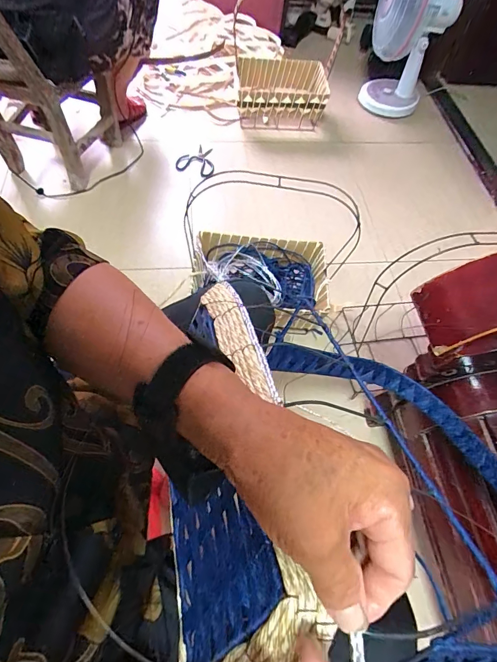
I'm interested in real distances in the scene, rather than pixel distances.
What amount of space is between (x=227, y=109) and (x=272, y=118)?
0.595ft

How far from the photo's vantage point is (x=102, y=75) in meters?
1.028

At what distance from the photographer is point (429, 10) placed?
1.345 m

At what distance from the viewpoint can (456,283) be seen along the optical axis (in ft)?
1.717

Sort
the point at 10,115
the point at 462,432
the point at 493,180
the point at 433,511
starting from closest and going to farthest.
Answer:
the point at 462,432, the point at 433,511, the point at 10,115, the point at 493,180

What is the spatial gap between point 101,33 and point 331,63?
2.710ft

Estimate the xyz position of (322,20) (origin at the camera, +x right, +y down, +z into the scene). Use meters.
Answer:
(0.372, -1.578, 1.910)

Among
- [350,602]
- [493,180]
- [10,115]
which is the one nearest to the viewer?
[350,602]

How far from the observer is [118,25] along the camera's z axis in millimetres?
1018

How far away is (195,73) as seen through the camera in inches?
61.81

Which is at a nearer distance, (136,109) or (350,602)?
(350,602)

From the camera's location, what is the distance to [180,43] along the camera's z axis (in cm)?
168.9

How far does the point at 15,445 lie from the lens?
19.6 centimetres

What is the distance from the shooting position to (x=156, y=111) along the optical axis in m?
1.460

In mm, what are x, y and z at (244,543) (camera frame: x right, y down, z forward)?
(-3, 139, 243)

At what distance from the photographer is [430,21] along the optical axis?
137.2 cm

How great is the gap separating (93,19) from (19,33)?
17.2 centimetres

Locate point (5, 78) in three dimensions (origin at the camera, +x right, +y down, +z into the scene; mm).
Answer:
(-617, -641, 934)

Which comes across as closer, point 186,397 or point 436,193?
point 186,397

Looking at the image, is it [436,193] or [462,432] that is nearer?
[462,432]

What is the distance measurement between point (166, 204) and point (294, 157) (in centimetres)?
50.5

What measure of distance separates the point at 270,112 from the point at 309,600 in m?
1.555

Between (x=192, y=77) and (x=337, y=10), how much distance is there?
83.6 centimetres
